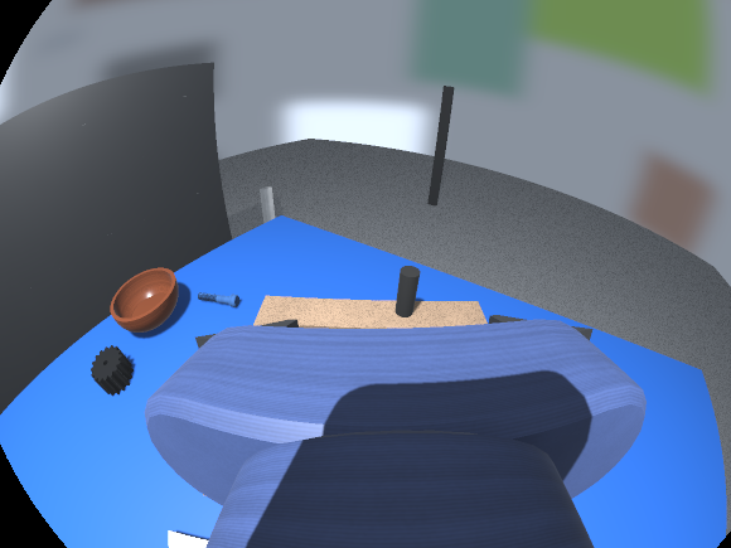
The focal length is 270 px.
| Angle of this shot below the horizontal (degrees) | 36 |
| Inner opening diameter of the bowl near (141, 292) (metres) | 0.075 |
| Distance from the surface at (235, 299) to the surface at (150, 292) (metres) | 0.118 |
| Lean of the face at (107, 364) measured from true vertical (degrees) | 90 |
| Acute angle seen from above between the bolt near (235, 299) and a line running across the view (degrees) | 4 |
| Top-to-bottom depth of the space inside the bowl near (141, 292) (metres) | 0.024 |
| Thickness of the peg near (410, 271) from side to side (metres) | 0.015 |
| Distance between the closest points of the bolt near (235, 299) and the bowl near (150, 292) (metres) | 0.021 |
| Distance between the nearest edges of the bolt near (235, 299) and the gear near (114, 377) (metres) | 0.100 |
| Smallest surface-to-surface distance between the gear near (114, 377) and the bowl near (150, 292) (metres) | 0.021 |
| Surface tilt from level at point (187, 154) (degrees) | 90 |
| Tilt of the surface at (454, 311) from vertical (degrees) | 90 |
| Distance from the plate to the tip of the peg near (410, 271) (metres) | 0.042 |
